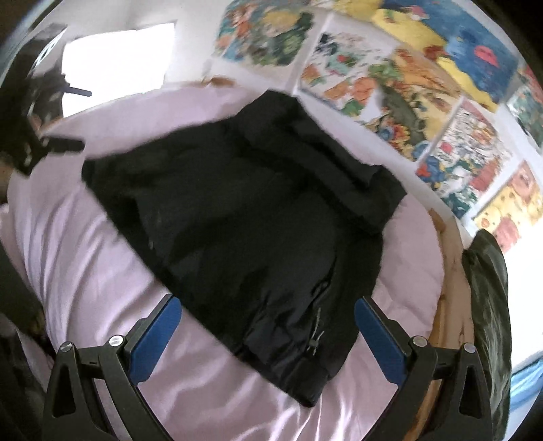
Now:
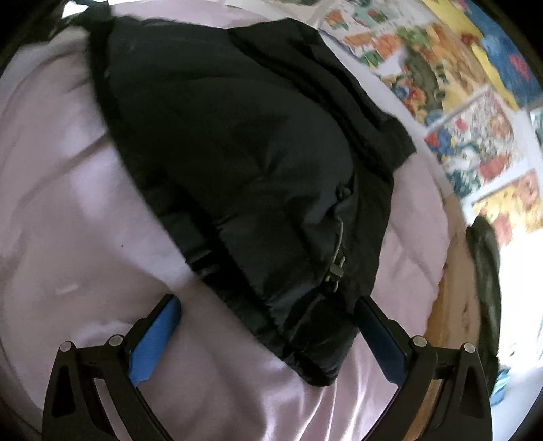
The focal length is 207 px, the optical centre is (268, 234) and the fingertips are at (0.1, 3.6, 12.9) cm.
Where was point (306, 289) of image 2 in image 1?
[293, 356]
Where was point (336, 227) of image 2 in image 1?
[313, 316]
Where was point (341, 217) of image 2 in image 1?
[320, 306]
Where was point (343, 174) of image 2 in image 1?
[322, 274]
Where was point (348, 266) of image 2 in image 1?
[324, 338]
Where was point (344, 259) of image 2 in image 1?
[322, 333]
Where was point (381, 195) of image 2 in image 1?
[367, 263]
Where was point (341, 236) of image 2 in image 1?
[319, 319]
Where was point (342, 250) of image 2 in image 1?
[321, 328]
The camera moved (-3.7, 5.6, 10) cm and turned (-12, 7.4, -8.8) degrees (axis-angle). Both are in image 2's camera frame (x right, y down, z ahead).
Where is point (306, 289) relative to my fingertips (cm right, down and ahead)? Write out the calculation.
In image 1: (293, 356)
Lens distortion: noticeable, but triangulation still works here
With the camera's turn undone = (293, 356) rotated by (12, -7.4, 8.8) degrees = (251, 303)
Parallax in x = 251 - 306 = -55 px
Pixels from centre = 251 - 268 = -17 px
Depth = (focal length * move right - pixels from centre * move ahead) / parallax = (207 * (-3.7) - (-17) * 10) / (-55) = (-765.9 - (-170)) / (-55) = -595.9 / (-55) = 10.8 cm
Right of the camera = (x - centre x) * depth / focal length = (306 - 268) * 10.8 / 207 = 2.0 cm
Down from the camera = (y - centre y) * depth / focal length = (289 - 234) * 10.8 / 207 = 2.9 cm
From the fingertips = (right, down, depth) - fingertips = (2.0, 2.9, 10.8) - (0.1, 3.6, 12.9) = (1.9, -0.7, -2.1) cm
Between the fingers? maybe
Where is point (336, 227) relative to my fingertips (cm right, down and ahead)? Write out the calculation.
In image 1: (313, 316)
Lens distortion: small
With the camera's turn undone = (313, 316) rotated by (12, -7.4, 8.8) degrees = (275, 272)
Parallax in x = 275 - 336 = -61 px
Pixels from centre = 275 - 268 = 7 px
Depth = (focal length * move right - pixels from centre * move ahead) / parallax = (207 * (-3.7) - 7 * 10) / (-61) = (-765.9 - 70) / (-61) = -835.9 / (-61) = 13.7 cm
Right of the camera = (x - centre x) * depth / focal length = (336 - 268) * 13.7 / 207 = 4.5 cm
Down from the camera = (y - centre y) * depth / focal length = (227 - 234) * 13.7 / 207 = -0.5 cm
From the fingertips = (right, down, depth) - fingertips = (4.5, -0.5, 13.7) - (0.1, 3.6, 12.9) = (4.4, -4.1, 0.8) cm
Between the fingers? no
